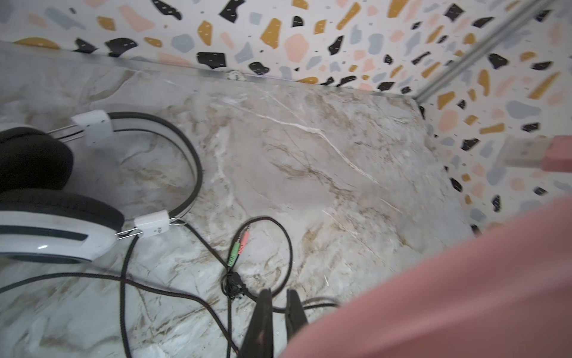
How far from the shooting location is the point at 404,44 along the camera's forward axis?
48.4cm

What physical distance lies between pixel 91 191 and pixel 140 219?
0.356 ft

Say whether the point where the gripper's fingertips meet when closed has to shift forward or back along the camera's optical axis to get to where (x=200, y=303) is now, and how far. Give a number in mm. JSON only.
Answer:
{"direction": "forward", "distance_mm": 180}

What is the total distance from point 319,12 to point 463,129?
1.777ft

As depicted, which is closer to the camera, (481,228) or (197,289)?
(197,289)

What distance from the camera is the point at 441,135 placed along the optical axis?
649 mm

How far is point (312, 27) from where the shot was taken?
39.8 centimetres

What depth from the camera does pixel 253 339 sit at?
0.215 ft

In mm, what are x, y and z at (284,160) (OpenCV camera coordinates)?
(4, -52, 397)

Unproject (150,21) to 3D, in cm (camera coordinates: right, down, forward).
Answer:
(-21.2, -25.2, 32.4)

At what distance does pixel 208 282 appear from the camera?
286 mm

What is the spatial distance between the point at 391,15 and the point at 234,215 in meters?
0.488

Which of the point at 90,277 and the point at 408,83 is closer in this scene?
the point at 90,277

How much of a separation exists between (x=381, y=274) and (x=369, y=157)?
24.9 centimetres

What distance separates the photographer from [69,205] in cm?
18.6

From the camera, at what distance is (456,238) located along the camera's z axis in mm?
512

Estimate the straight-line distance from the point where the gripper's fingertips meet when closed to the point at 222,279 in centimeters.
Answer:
22.2

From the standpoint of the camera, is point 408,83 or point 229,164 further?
point 408,83

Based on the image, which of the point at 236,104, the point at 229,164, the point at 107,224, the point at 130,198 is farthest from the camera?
the point at 236,104

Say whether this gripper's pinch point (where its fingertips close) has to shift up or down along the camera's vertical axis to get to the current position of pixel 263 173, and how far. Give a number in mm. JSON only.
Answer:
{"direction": "up", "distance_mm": 77}

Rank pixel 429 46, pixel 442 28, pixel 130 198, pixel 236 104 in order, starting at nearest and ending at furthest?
1. pixel 130 198
2. pixel 236 104
3. pixel 442 28
4. pixel 429 46

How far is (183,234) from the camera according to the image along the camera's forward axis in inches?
11.57

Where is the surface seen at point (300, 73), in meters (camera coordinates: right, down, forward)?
(0.046, -0.264, 0.493)

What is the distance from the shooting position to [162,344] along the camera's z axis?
248 mm

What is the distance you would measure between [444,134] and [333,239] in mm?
557

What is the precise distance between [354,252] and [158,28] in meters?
0.510

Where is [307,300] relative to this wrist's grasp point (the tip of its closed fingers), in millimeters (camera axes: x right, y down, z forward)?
(42, 121, 235)
